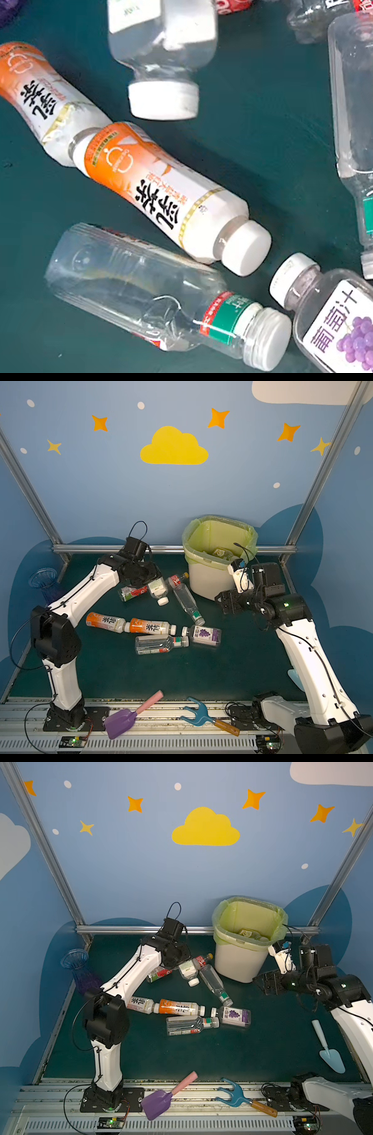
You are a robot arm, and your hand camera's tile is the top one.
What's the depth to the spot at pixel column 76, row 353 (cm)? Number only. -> 49.3
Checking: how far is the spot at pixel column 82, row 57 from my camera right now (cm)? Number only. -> 61.7
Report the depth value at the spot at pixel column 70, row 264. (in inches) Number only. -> 17.5
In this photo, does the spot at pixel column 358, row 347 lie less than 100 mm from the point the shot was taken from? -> No
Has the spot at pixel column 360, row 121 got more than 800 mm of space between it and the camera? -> No
